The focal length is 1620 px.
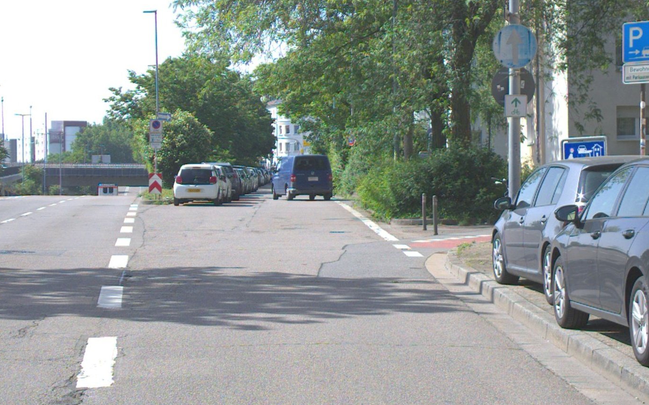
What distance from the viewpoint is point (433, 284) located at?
64.2 feet

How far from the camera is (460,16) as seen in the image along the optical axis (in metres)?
42.3

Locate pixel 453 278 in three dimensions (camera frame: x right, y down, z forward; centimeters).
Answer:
(162, 96, 2043)

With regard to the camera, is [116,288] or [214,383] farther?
[116,288]

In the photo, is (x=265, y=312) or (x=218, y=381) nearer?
(x=218, y=381)

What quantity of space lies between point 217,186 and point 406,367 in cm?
4512

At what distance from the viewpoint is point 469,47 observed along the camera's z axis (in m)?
43.2

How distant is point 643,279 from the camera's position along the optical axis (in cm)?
1134

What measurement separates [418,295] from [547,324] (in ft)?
10.9

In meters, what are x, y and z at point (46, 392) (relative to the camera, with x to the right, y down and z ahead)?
(-1.83, 1.24, 10.61)

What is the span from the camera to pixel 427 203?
1562 inches

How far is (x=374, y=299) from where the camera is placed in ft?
58.0

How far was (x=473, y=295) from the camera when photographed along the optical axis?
721 inches

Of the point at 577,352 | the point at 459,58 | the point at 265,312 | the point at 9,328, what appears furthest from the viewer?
the point at 459,58

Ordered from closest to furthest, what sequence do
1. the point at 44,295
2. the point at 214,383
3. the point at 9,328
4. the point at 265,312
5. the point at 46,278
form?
1. the point at 214,383
2. the point at 9,328
3. the point at 265,312
4. the point at 44,295
5. the point at 46,278

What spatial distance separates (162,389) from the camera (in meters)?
10.7

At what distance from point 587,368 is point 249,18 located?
2851cm

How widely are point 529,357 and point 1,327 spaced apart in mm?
4796

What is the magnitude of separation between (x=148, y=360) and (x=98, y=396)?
1719mm

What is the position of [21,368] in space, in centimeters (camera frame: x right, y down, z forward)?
(-221, 121, 1181)

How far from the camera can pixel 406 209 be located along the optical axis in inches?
1576

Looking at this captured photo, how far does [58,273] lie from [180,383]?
10.6m

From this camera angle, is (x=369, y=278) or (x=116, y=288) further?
(x=369, y=278)
